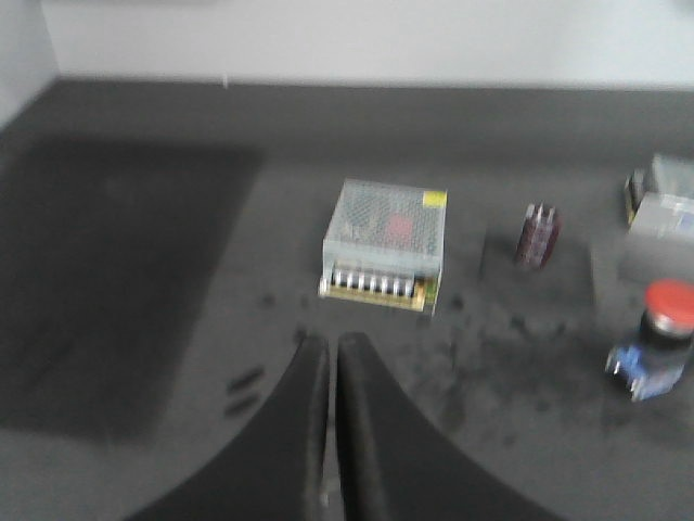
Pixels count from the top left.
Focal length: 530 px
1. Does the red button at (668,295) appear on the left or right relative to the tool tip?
Right.
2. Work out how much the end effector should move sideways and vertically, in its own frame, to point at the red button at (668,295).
Right: 8.6 in, down: 3.6 in.
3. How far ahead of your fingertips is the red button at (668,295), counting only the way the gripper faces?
8.1 in.
